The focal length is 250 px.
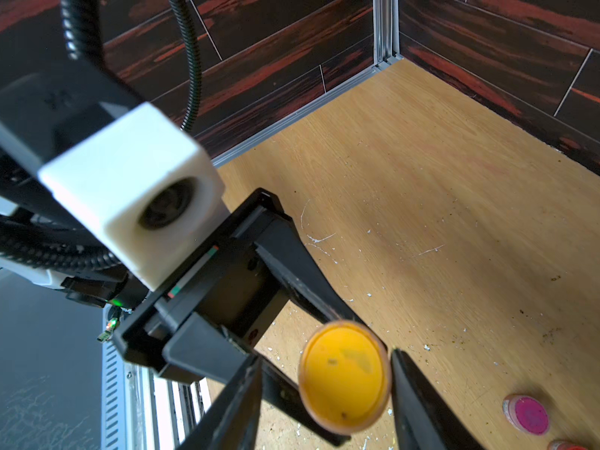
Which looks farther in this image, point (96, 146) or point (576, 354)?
point (576, 354)

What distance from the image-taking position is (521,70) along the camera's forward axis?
15.93 inches

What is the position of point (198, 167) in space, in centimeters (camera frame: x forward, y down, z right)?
(7.3, -1.5, -2.8)

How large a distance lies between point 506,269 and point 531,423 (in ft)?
0.58

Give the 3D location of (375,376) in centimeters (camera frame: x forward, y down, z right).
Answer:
(8.6, 4.9, 2.7)

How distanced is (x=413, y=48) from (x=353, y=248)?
0.53 metres

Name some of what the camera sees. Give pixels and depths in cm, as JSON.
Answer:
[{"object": "yellow lid", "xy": [345, 374], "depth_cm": 9.0}]

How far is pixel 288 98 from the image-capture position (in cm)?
72.2

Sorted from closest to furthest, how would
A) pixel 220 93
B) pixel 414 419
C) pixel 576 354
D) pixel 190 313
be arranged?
pixel 414 419, pixel 190 313, pixel 576 354, pixel 220 93

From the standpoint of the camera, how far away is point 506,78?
436 millimetres

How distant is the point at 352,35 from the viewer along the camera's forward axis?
0.68 m

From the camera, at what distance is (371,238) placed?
0.43 metres

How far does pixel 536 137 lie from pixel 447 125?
6.16 inches

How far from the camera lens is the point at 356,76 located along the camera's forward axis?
2.368ft

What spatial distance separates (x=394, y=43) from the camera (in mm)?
666

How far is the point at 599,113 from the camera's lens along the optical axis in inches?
13.19

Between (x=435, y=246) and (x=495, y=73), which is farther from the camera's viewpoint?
(x=495, y=73)

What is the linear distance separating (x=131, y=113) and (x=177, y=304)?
8.5 centimetres
